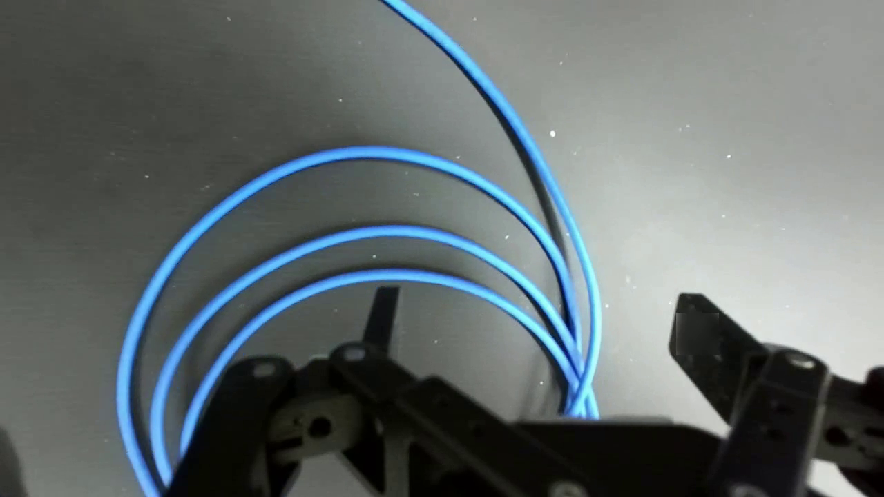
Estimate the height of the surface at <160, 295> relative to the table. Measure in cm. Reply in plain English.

Its height is 0.0 cm.

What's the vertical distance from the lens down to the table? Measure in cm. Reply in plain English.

The camera is at 27.2 cm.

